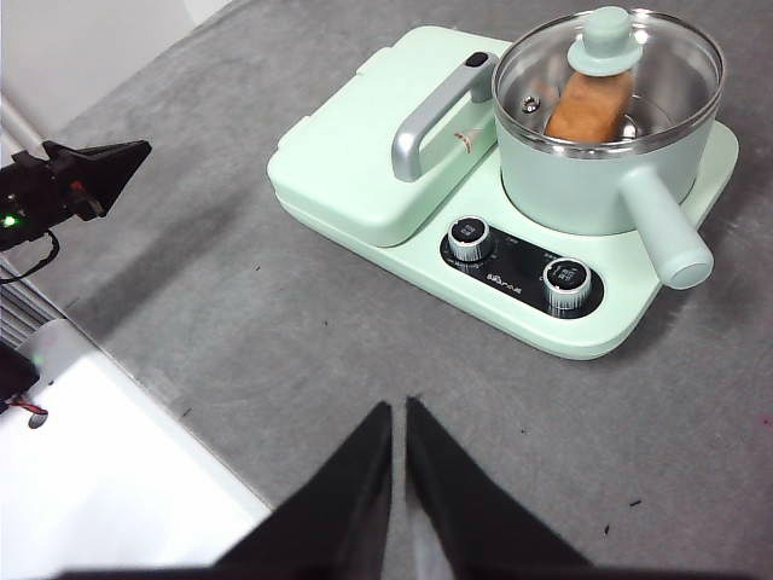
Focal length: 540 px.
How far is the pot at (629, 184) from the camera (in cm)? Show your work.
True span ≈ 14.1 cm
Edge pixels: (497, 138), (702, 151)
Span in pixels = √((702 - 497)² + (151 - 138)²) = 205 px
Distance from the camera = focal length × true span / span in pixels = 540 × 14.1 / 205 = 37.1 cm
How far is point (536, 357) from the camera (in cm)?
43.4
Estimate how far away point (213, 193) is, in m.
0.640
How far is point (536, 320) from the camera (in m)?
0.392
